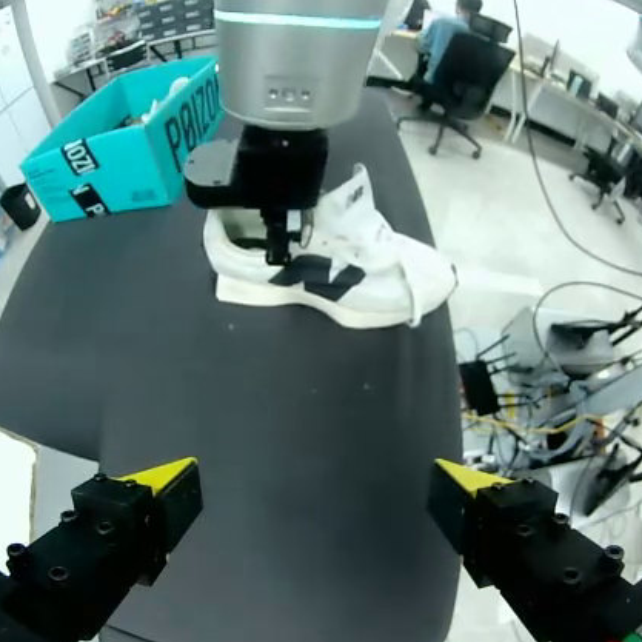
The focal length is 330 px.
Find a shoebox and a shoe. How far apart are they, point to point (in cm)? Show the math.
Shoebox: pixel (107, 162), depth ≈ 35.3 cm
Shoe: pixel (359, 271), depth ≈ 32.7 cm
Offset across the image ≈ 40.4 cm
Depth offset = 35.3 - 32.7 = 2.6 cm
Total distance = √(offset across the image² + depth offset²) = √(40.4² + 2.6²) = 40.5 cm
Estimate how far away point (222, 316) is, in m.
0.370
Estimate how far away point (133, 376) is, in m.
0.331
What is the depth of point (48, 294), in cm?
37.6
